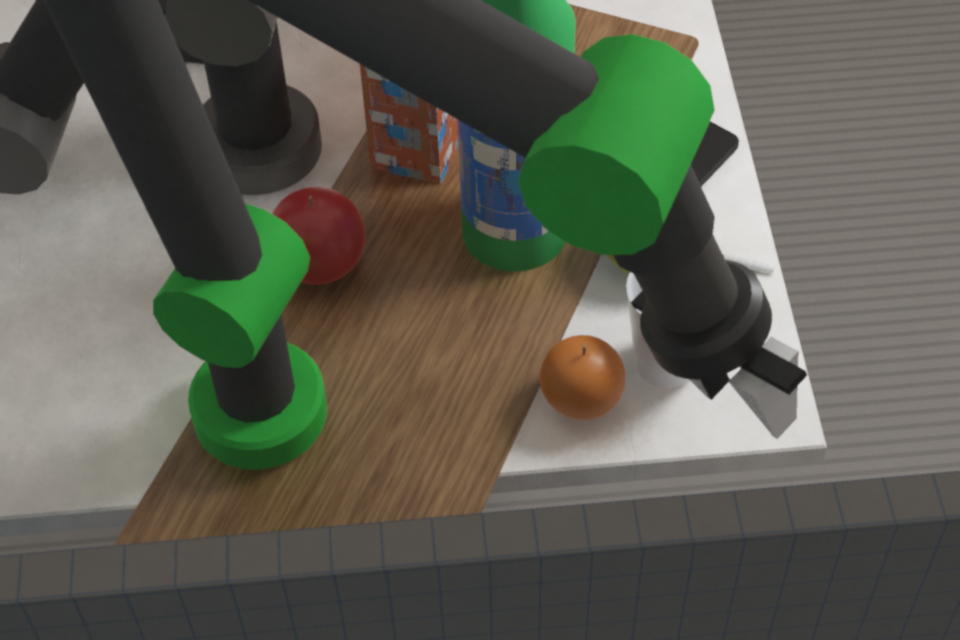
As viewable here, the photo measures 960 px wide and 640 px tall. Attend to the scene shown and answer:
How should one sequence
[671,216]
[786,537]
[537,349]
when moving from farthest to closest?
[537,349], [671,216], [786,537]

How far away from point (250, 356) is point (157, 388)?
7.80 inches

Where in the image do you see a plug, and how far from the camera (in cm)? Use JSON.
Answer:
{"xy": [750, 263], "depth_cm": 135.1}

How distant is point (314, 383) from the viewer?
4.100ft

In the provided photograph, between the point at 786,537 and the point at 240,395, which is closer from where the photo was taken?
the point at 786,537

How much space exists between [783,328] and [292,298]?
39.4 centimetres

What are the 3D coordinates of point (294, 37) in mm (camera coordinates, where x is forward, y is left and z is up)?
(1532, 171, 261)

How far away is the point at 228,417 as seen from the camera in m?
1.232

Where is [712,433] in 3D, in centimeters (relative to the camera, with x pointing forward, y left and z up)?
(126.1, -17.7, -8.6)

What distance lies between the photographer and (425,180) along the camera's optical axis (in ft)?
4.648

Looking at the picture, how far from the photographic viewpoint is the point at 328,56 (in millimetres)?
1516

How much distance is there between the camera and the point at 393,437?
1261 mm

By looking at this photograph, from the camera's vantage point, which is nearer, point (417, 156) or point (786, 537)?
point (786, 537)

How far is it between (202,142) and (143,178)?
0.143 feet

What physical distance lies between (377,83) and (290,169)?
0.383 feet

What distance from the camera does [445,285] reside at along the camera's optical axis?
4.426 feet

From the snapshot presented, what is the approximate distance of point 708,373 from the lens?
937 mm

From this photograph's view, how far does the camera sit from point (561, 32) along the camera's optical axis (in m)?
1.177
